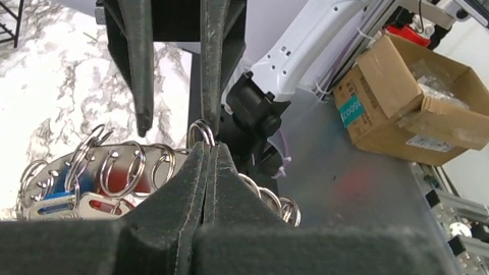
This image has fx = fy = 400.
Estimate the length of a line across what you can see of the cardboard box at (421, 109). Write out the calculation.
Physical span: about 25.3 cm
Endpoints: (401, 157), (444, 57)
Apparent span = sqrt((444 - 401)^2 + (157 - 57)^2) = 109 px
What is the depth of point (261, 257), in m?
0.032
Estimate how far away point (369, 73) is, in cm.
85.1
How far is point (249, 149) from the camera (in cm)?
65.4
